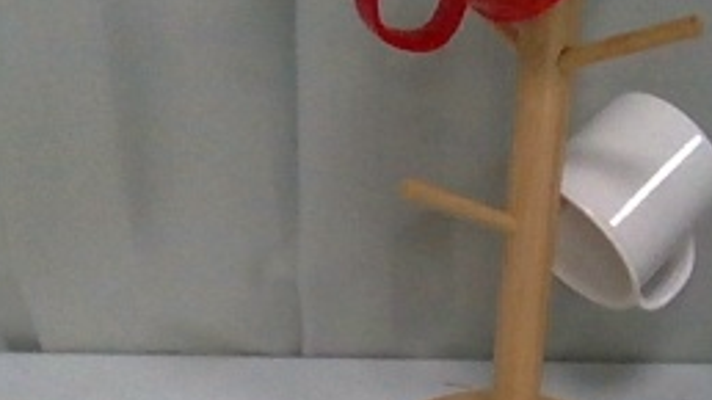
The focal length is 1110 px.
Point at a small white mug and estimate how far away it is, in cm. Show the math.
Pixel: (644, 177)
Edge pixels: (596, 303), (669, 103)
Apparent size = √((669 - 596)² + (303 - 103)²) = 213 px
Real size ≈ 9.1 cm
Depth = focal length · real size / apparent size = 1110 · 9.1 / 213 = 47.4 cm
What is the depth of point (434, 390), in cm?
58.2
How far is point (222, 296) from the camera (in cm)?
57.2
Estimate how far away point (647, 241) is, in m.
0.450
